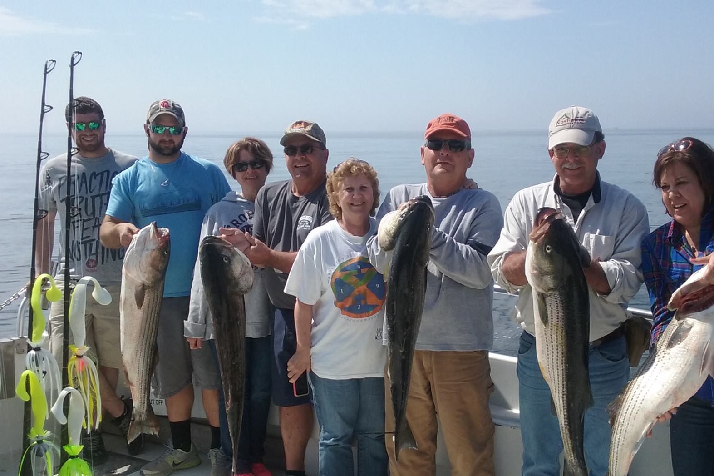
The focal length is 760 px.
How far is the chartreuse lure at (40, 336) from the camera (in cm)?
231.8
